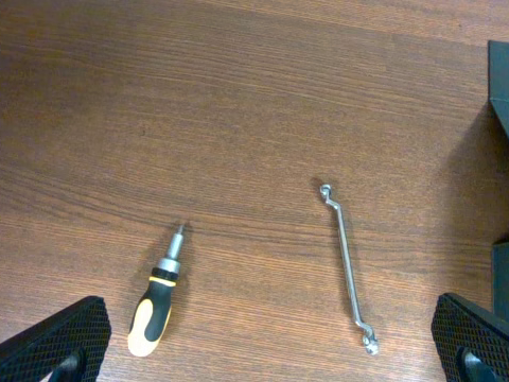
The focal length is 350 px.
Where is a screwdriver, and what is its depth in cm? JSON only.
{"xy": [153, 309], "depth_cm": 29.9}
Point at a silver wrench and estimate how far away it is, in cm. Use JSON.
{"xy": [370, 341], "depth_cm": 31.4}
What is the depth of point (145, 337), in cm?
29.3
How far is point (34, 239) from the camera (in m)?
0.34
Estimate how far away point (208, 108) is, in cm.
37.6
